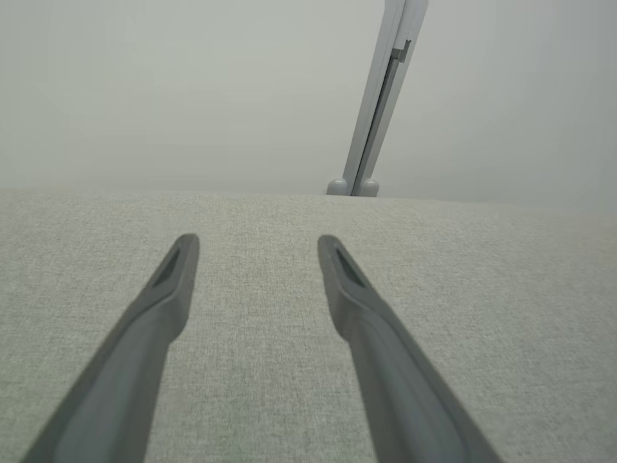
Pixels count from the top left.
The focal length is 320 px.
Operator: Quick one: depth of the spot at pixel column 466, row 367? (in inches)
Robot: That's 7.9in.
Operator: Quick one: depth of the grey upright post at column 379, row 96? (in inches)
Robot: That's 23.3in.
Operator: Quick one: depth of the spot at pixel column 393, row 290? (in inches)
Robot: That's 9.6in.
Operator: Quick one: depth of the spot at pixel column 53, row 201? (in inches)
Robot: That's 11.4in.
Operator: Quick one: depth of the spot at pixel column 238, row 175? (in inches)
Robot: That's 24.7in.
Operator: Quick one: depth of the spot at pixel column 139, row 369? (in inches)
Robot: That's 2.4in.
